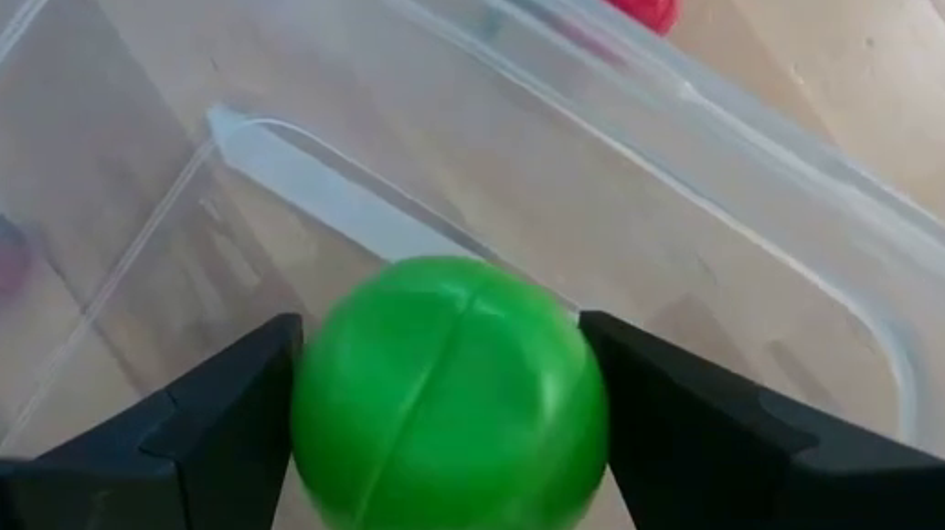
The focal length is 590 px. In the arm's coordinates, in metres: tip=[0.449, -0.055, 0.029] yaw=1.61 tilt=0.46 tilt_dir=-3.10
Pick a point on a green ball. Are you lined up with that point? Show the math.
Green ball: pixel (448, 408)
Going straight down, the gripper lands at: (444, 337)
Gap right in the image ≈ -0.002 m
Gap up in the image ≈ -0.007 m
Image right, in the arm's axes = (cos(yaw), sin(yaw)) = (cos(1.61), sin(1.61)) = (-0.039, 0.999)
Image up, in the arm's axes = (-sin(yaw), cos(yaw)) = (-0.999, -0.039)
Move = gap right · image right + gap up · image up = -0.002 · (-0.039, 0.999) + (-0.007) · (-0.999, -0.039) = (0.007, -0.002) m
Goal = tip + move = (0.449, -0.055) + (0.007, -0.002) = (0.456, -0.057) m
Distance to move = √(0.007² + (-0.002)²) = 0.007 m
Lined up (within 0.02 m)? 0.007 < 0.02, so yes
